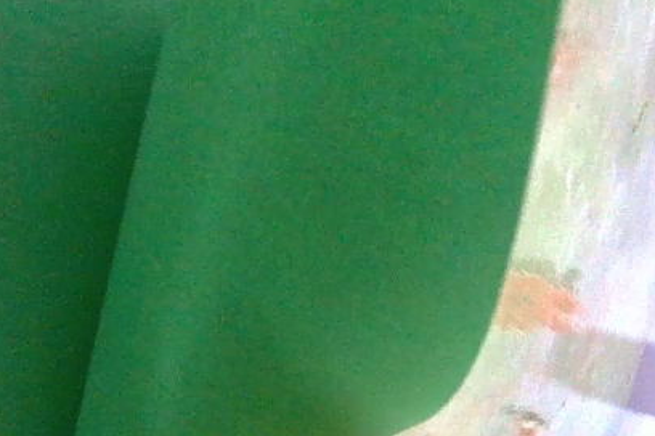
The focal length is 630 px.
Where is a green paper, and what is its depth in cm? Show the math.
Position in the image: (321, 218)
Edge pixels: (123, 218), (493, 302)
Span in the image = √((493 − 123)² + (302 − 218)²) = 379 px
Actual span ≈ 4.3 cm
Distance = focal length × actual span / span in the image = 630 × 4.3 / 379 = 7.1 cm
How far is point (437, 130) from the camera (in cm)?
6.4
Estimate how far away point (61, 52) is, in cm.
5.4
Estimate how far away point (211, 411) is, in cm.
7.0
